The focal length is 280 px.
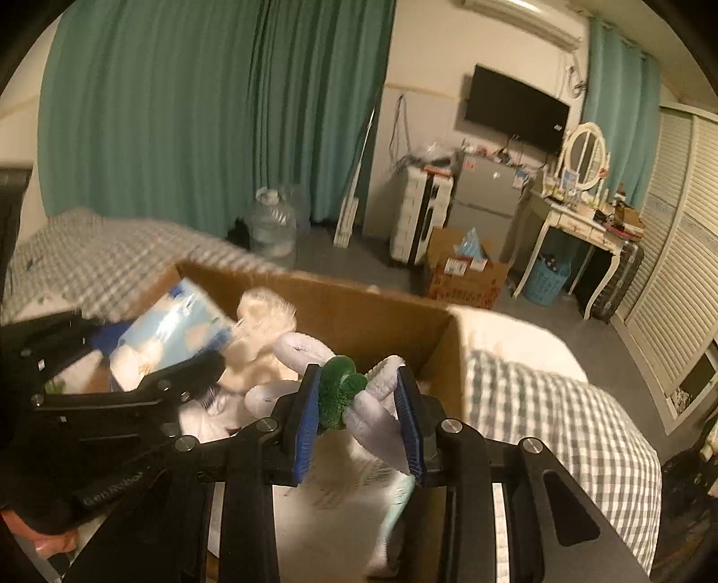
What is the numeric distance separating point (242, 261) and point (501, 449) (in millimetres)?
363

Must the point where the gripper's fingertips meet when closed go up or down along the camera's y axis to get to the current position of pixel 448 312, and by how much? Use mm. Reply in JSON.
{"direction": "up", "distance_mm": 28}

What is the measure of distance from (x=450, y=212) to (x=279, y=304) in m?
1.494

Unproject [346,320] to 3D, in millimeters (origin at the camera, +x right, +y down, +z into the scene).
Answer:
(-8, 14, 197)

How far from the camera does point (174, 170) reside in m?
1.060

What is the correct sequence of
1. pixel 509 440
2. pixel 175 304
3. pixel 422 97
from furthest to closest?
pixel 422 97
pixel 509 440
pixel 175 304

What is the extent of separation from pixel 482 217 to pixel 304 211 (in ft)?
3.900

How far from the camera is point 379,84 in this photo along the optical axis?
1.429 m

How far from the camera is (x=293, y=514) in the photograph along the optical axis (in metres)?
0.093

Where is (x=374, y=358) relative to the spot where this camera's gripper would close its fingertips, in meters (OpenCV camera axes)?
(0.012, 0.011, 0.089)

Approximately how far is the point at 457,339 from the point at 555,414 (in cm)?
18.1

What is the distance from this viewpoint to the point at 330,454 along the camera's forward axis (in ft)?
0.413

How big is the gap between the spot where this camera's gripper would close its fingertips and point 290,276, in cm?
8.8

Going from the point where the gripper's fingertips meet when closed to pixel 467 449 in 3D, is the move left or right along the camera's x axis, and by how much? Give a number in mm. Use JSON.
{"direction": "right", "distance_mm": 29}

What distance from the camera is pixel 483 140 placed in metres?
1.463

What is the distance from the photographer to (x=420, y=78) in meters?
1.326

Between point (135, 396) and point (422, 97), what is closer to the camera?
point (135, 396)

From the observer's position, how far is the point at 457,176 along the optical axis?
1.350 metres

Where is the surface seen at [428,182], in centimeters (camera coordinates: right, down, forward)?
(37.7, -62.7, 135.0)

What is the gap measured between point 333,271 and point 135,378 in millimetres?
1558

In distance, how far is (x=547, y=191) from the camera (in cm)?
135.6

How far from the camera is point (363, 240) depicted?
1.984 metres

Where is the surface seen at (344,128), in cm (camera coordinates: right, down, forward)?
(-9.2, -119.5, 166.4)

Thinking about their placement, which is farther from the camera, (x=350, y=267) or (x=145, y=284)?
(x=350, y=267)

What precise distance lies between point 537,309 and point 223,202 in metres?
2.216

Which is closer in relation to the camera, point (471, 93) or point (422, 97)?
point (471, 93)

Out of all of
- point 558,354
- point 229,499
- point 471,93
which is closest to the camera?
point 229,499
